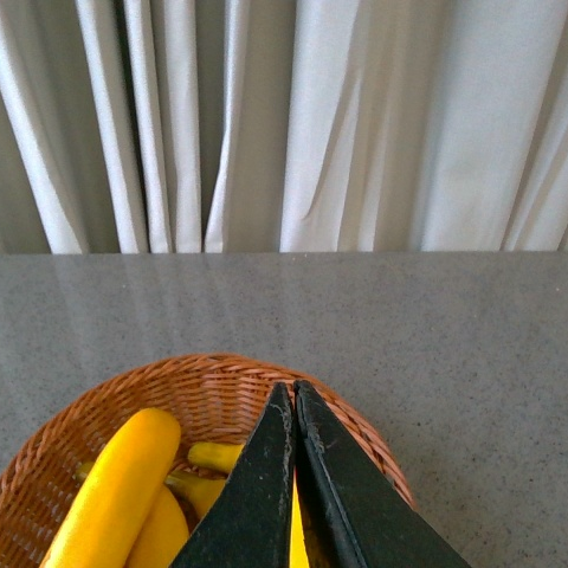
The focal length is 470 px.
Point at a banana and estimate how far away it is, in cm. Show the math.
Position in the image: (97, 533)
Endpoints: (85, 480), (149, 512)
Span in pixels = √((149 − 85)² + (512 − 480)²) = 72 px
Physical span ≈ 3.5 cm
Depth = focal length × physical span ÷ span in pixels = 470 × 3.5 ÷ 72 = 22.8 cm
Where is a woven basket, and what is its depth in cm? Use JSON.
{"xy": [215, 393], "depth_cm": 35.0}
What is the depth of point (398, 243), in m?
0.633
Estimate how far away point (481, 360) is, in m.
0.447
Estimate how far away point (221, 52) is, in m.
0.493
